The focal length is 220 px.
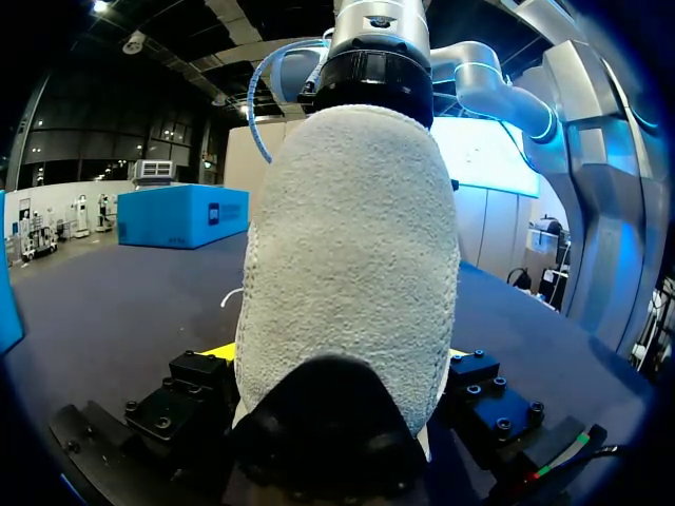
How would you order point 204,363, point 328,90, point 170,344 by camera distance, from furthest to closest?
point 170,344 > point 328,90 > point 204,363

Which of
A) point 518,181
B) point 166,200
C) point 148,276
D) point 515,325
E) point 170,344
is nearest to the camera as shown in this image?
point 170,344

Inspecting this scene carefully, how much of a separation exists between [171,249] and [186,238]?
0.052 metres

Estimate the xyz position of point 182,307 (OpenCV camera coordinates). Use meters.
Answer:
(-0.155, 0.050, 0.184)

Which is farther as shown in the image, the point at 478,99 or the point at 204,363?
the point at 478,99

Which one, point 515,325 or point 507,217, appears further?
point 507,217

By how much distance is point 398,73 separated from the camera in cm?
8.3

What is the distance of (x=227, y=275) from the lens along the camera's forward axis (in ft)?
0.946

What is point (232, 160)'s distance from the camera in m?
2.428

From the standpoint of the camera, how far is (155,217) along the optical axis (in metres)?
0.389

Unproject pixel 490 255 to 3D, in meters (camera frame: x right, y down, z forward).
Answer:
(1.774, -0.028, 2.109)

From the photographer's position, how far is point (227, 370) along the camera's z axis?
69 mm

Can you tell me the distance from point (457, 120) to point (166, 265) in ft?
7.337

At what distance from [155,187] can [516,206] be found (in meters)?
4.578

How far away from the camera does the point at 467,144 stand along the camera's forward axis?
4.997 feet

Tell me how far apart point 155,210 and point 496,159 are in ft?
7.147

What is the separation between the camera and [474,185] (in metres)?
1.577

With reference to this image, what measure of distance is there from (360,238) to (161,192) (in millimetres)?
533

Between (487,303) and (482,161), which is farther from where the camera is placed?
(482,161)

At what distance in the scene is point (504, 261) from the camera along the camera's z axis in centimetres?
208.3

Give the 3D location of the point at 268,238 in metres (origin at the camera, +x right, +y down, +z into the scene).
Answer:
(-0.018, -0.005, 0.057)

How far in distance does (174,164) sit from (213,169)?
3.134 meters

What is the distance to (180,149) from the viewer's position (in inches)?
173.69
